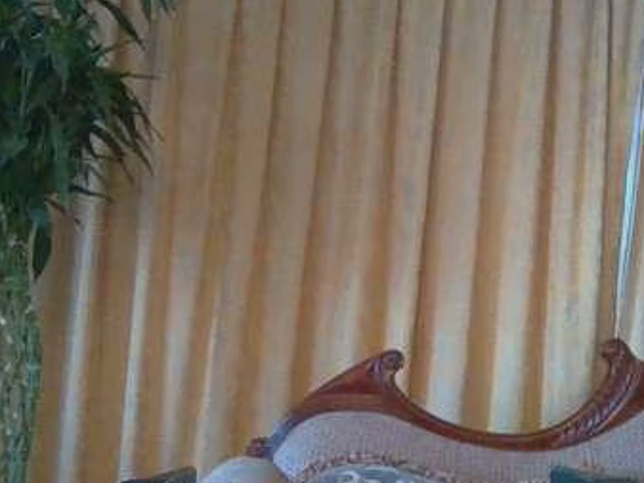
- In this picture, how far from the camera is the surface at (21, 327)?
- Approximately 1.9 m.
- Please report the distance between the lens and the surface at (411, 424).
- Approximately 1.8 m.
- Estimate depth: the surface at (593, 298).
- Approximately 2.3 m.
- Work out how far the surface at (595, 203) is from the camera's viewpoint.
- Approximately 2.4 m.
